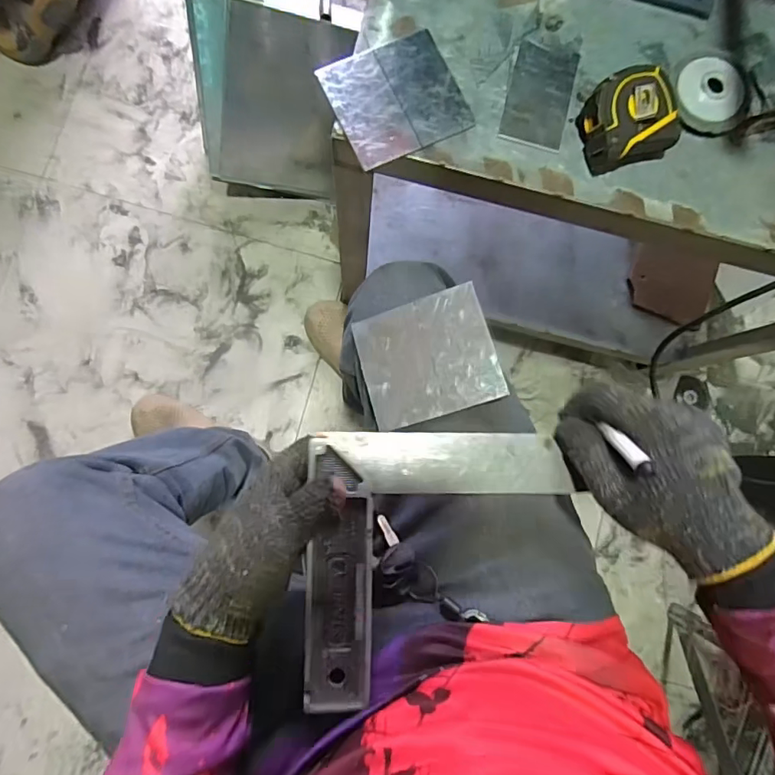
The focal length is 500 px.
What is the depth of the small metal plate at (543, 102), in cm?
44.8
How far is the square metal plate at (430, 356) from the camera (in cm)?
41.8
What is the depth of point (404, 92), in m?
0.434
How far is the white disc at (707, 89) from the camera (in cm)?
44.6
